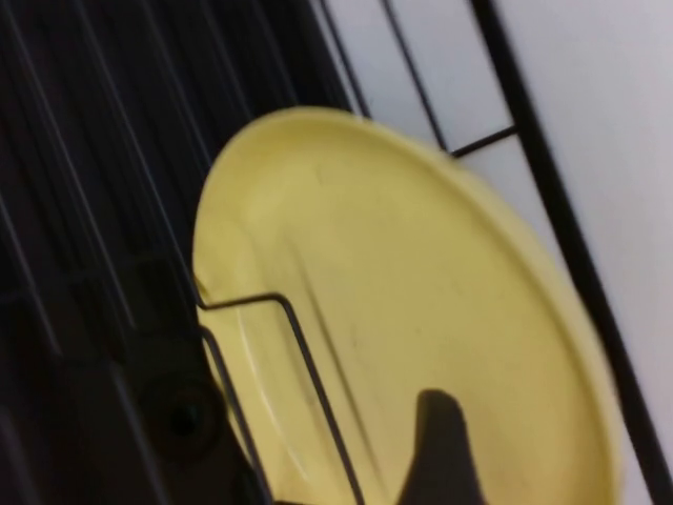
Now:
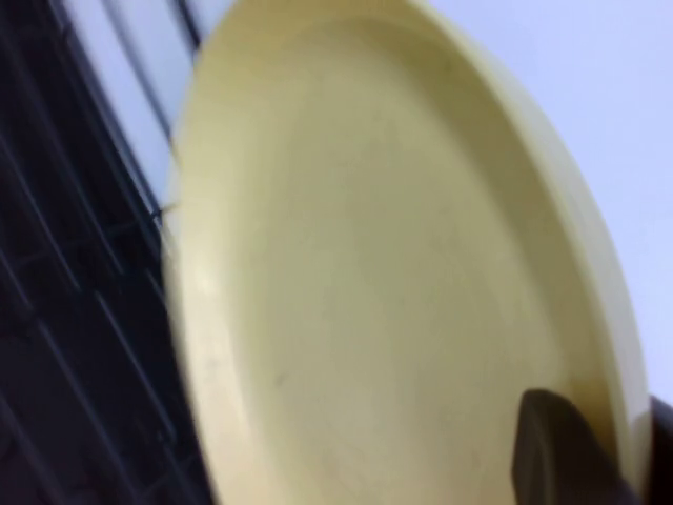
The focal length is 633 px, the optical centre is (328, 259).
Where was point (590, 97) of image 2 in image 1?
out of view
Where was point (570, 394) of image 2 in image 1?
moved
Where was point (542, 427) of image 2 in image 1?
on the gripper
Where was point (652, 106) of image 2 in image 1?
out of view
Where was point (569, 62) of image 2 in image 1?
out of view
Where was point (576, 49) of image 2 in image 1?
out of view
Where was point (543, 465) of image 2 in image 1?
on the gripper
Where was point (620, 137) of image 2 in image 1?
out of view
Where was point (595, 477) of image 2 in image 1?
on the gripper
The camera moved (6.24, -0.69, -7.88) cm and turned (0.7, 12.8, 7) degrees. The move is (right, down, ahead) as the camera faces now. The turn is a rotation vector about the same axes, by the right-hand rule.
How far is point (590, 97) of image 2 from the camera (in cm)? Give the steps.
Same point in image 1: out of view, so can't triangulate
Estimated depth ≈ 24.0 cm
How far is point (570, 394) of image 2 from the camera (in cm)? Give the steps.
Same point in image 1: it moved, so can't triangulate
Estimated depth ≈ 12.6 cm
